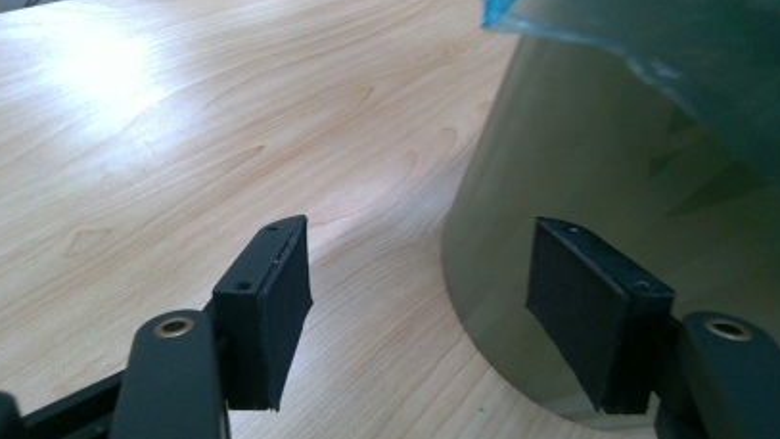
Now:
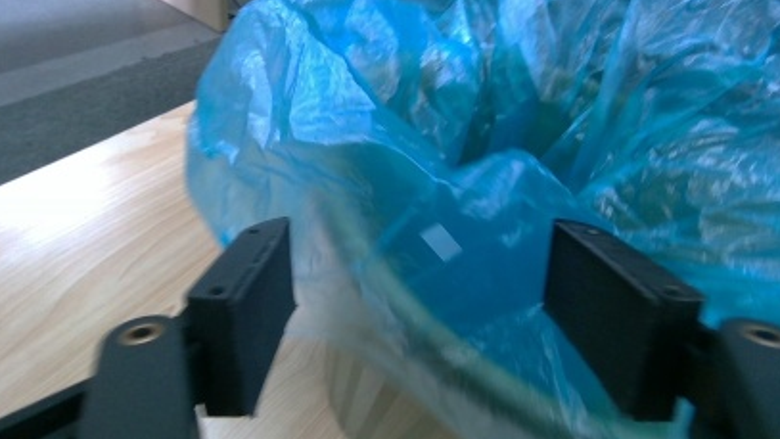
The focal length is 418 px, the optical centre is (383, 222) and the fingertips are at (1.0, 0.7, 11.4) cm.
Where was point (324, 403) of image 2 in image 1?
[440, 286]
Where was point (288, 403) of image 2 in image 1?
[394, 278]
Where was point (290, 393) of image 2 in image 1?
[396, 268]
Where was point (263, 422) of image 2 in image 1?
[362, 294]
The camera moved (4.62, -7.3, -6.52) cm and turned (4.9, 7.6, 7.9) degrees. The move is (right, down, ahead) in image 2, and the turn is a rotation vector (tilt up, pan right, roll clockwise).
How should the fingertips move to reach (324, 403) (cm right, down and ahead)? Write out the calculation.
Same point in image 1: (440, 286)
Lens distortion: small
With the camera's turn undone = (440, 286) rotated by (-4.9, -7.6, -7.9) degrees = (396, 317)
Shift in y = 317 − 403 = -86 px
Pixels from centre = 317 − 222 = 95 px
Depth = (focal length × move down − pixels from centre × move ahead) ÷ shift = (418 × (-7.3) − 95 × (-6.52)) ÷ (-86) = (-3051.4 − (-619.4)) ÷ (-86) = -2432 ÷ (-86) = 28.3 cm
Right of the camera = (x − centre x) × depth ÷ focal length = (324 − 383) × 28.3 ÷ 418 = -4.0 cm
Down from the camera = (y − centre y) × depth ÷ focal length = (403 − 222) × 28.3 ÷ 418 = 12.3 cm
From the fingertips = (right, down, depth) − fingertips = (-4.0, 12.3, 28.3) − (1.0, 0.7, 11.4) = (-5.0, 11.6, 16.9) cm
Would the fingertips close on that exact spot? no
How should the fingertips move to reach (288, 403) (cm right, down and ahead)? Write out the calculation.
Same point in image 1: (394, 278)
Lens distortion: small
With the camera's turn undone = (394, 278) rotated by (-4.9, -7.6, -7.9) degrees = (349, 317)
Shift in y = 317 − 403 = -86 px
Pixels from centre = 317 − 222 = 95 px
Depth = (focal length × move down − pixels from centre × move ahead) ÷ shift = (418 × (-7.3) − 95 × (-6.52)) ÷ (-86) = (-3051.4 − (-619.4)) ÷ (-86) = -2432 ÷ (-86) = 28.3 cm
Right of the camera = (x − centre x) × depth ÷ focal length = (288 − 383) × 28.3 ÷ 418 = -6.4 cm
Down from the camera = (y − centre y) × depth ÷ focal length = (403 − 222) × 28.3 ÷ 418 = 12.3 cm
From the fingertips = (right, down, depth) − fingertips = (-6.4, 12.3, 28.3) − (1.0, 0.7, 11.4) = (-7.4, 11.6, 16.9) cm
Would the fingertips close on that exact spot? no
